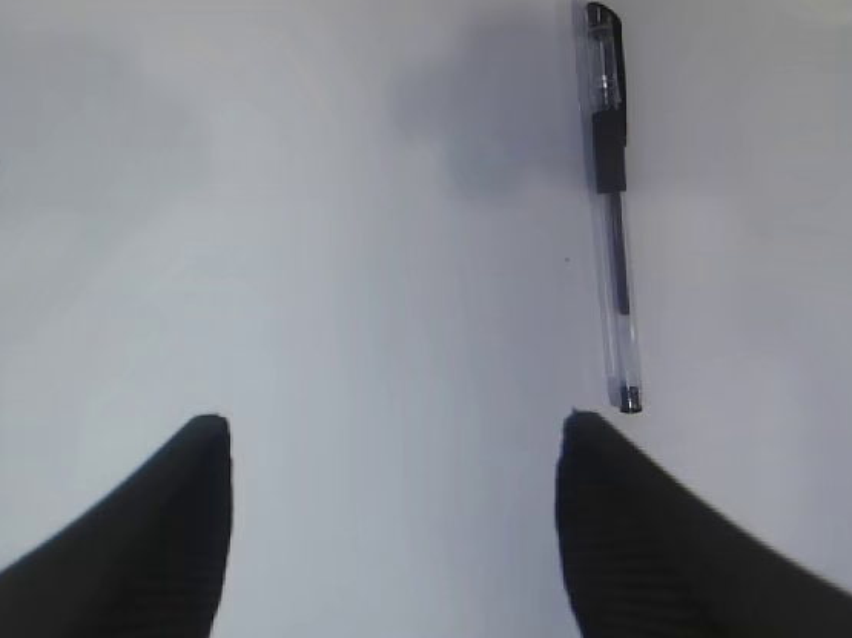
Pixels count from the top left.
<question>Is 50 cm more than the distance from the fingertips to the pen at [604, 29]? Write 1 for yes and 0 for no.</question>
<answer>1</answer>
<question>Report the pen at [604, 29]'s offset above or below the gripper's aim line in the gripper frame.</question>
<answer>up by 5.5 cm</answer>
